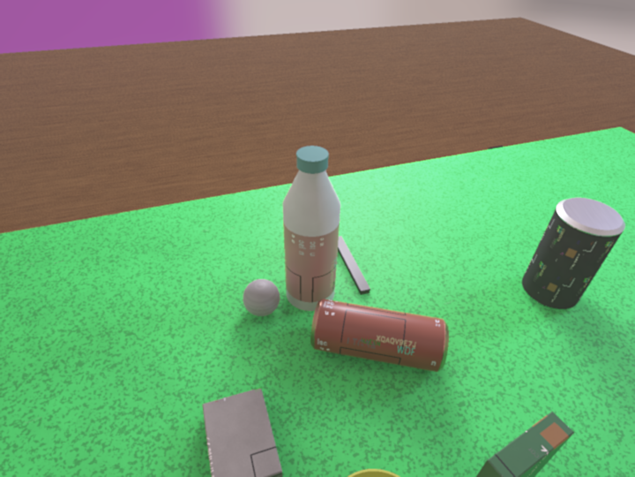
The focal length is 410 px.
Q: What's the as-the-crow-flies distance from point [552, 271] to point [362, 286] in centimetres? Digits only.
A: 21.4
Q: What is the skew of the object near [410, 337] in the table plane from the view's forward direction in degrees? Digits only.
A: 80
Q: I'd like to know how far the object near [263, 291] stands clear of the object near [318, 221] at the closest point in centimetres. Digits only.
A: 1.2
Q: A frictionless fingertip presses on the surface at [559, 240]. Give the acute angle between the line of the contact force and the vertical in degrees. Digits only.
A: 90
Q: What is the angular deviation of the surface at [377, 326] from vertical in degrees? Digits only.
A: 69
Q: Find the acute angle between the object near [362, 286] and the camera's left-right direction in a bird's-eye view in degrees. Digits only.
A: 73
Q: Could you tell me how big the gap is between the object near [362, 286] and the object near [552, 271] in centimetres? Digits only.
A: 19.2
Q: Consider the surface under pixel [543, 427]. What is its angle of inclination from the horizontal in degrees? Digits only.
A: 0
